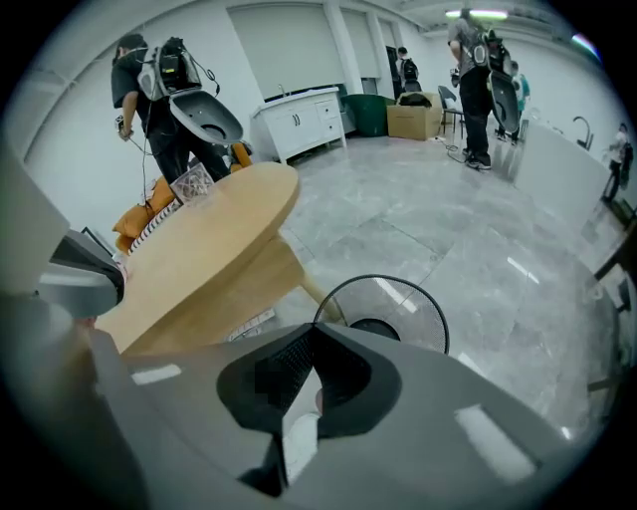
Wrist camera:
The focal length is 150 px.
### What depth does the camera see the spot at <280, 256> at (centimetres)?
19.3 centimetres

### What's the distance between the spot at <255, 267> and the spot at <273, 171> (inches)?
8.9 inches

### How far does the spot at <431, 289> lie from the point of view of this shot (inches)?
18.0 inches

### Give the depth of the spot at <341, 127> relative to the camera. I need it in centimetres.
162.9 centimetres

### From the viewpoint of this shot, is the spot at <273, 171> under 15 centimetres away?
No

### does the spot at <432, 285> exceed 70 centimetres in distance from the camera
No

